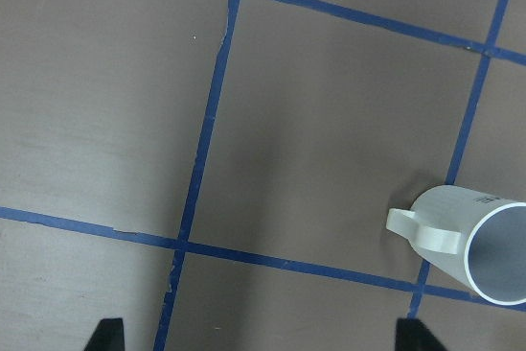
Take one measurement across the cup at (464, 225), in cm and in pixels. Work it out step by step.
True span ≈ 7.5 cm
Opposite edges: (452, 276), (473, 191)
Apparent span = sqrt((473 - 452)^2 + (276 - 191)^2) = 88 px
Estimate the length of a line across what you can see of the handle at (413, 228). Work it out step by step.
True span ≈ 6.6 cm
Opposite edges: (388, 217), (458, 249)
Apparent span = sqrt((458 - 388)^2 + (249 - 217)^2) = 77 px
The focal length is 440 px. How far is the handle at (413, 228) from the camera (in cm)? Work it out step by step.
Depth = focal length * true span / apparent span = 440 * 6.6 / 77 = 37.7 cm
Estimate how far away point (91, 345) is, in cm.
12.6
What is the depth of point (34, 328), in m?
0.403
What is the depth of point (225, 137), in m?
0.397
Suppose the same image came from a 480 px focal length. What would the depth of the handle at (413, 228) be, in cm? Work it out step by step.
Depth = focal length * true span / apparent span = 480 * 6.6 / 77 = 41.1 cm
